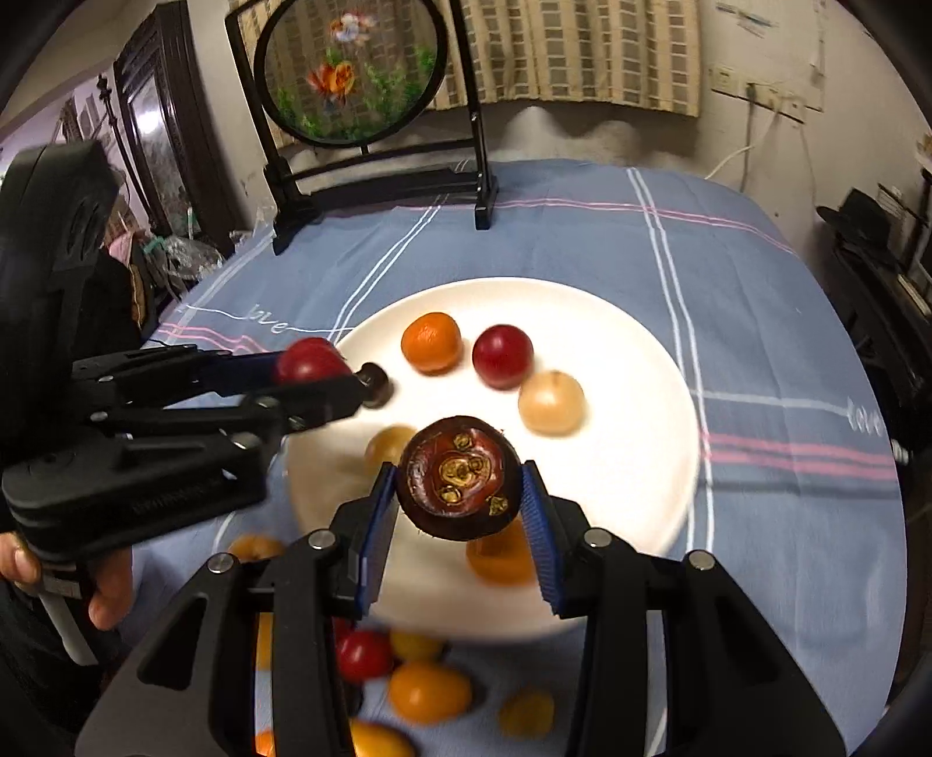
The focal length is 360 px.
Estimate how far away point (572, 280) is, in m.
0.314
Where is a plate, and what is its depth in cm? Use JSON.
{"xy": [641, 361], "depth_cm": 21.9}
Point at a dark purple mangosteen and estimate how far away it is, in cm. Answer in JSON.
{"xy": [459, 476], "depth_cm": 10.8}
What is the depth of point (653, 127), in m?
0.722
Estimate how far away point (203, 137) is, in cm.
95.0
